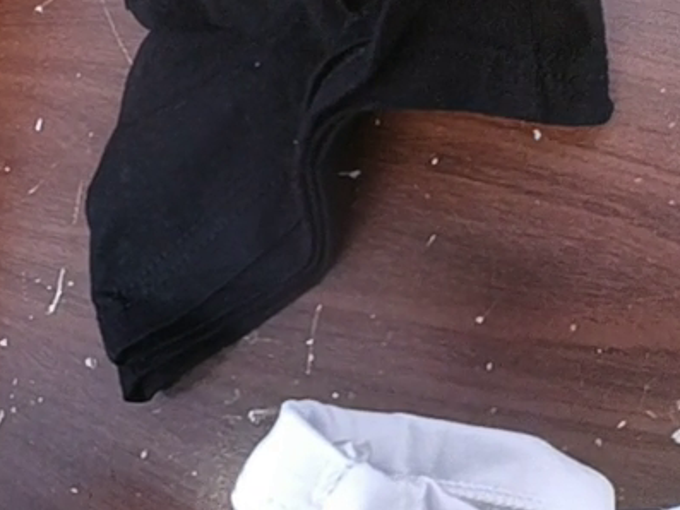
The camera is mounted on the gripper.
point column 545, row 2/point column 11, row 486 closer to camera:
Point column 545, row 2.
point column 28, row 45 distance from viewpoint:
19.9 cm.
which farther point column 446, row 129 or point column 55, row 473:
Point column 55, row 473.
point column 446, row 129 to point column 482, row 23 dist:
3.4 cm.
